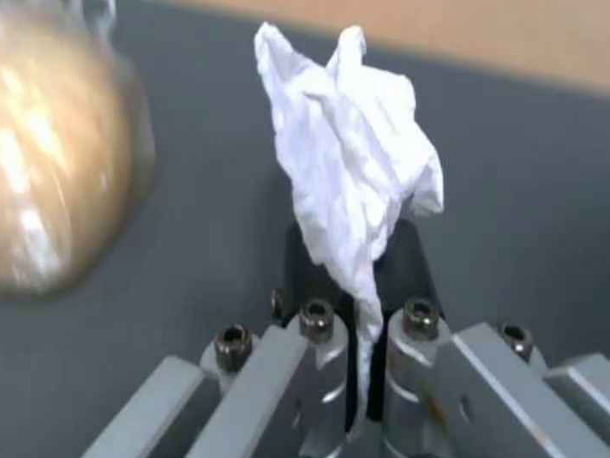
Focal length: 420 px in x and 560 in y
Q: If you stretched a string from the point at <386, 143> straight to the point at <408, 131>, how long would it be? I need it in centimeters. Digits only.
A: 0.7
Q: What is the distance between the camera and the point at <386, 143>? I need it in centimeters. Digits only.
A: 11.6
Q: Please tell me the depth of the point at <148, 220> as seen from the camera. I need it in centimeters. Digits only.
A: 16.4
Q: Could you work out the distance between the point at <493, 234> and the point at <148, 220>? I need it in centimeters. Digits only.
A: 13.8
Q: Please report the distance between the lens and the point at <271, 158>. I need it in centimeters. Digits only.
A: 18.7
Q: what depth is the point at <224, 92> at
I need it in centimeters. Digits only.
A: 21.1
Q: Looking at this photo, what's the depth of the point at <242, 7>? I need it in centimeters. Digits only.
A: 26.1
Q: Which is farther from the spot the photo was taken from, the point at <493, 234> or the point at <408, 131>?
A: point at <493, 234>
